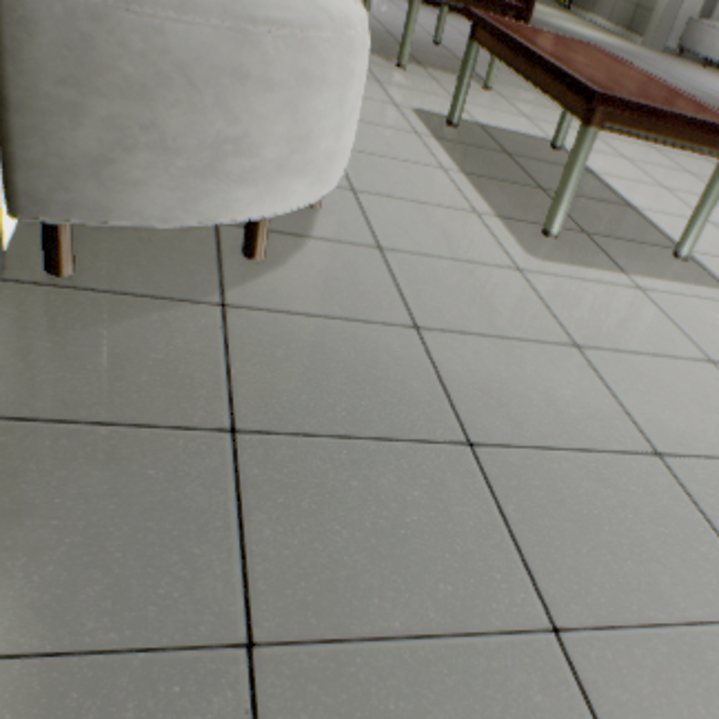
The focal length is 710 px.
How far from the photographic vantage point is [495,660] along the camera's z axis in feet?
3.39

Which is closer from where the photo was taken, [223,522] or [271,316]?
[223,522]

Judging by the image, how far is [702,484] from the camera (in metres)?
1.57

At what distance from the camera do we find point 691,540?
1.39 metres

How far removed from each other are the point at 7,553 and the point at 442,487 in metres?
0.75

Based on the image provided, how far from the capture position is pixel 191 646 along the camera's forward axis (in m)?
0.96

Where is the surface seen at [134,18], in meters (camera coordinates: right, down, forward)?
(-0.41, -0.63, 1.51)

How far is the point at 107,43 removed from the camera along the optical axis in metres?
1.51

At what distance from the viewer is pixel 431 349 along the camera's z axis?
6.08 ft

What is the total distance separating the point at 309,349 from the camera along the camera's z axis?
67.8 inches

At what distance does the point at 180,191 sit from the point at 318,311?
16.7 inches

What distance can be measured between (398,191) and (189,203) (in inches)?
51.3

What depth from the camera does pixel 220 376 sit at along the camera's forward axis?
61.0 inches

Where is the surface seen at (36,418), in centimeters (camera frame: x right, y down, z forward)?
(-57, 12, 132)

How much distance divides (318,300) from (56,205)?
0.64 meters

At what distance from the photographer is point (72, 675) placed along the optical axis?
0.90 metres

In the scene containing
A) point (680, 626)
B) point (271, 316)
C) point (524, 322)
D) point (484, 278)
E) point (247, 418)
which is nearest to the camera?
point (680, 626)

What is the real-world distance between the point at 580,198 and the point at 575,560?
2552 mm

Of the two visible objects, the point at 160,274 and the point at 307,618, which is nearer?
the point at 307,618

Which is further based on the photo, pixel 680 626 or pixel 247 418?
pixel 247 418

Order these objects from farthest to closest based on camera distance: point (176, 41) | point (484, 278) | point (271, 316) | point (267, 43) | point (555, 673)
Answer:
point (484, 278)
point (271, 316)
point (267, 43)
point (176, 41)
point (555, 673)

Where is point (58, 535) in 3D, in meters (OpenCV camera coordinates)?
(-0.45, 0.27, 1.09)

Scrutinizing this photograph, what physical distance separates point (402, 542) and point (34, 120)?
3.55 feet
